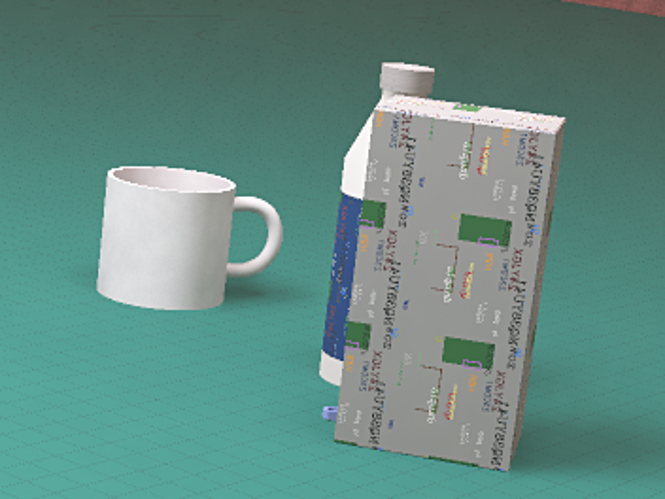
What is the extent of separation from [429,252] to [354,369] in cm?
7.4

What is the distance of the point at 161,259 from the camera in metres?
1.239

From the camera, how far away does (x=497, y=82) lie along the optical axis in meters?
2.785

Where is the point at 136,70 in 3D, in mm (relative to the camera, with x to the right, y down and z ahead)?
(-248, -226, 2445)

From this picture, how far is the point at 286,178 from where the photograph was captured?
70.31 inches

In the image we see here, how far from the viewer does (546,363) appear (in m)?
1.224

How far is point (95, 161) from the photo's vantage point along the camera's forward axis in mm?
1758

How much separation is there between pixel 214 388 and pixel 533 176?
0.233 meters

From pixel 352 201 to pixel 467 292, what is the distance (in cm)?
14.0

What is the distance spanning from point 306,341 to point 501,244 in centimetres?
26.3

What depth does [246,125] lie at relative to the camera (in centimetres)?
208.6

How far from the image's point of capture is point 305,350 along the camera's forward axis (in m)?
1.186

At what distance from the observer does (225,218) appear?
125.9 cm

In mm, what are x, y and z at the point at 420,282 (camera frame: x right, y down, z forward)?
(45, 17, 985)

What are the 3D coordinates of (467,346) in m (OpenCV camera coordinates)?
(0.069, 0.049, 0.986)

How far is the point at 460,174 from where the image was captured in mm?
971

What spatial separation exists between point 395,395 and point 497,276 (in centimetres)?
8.2
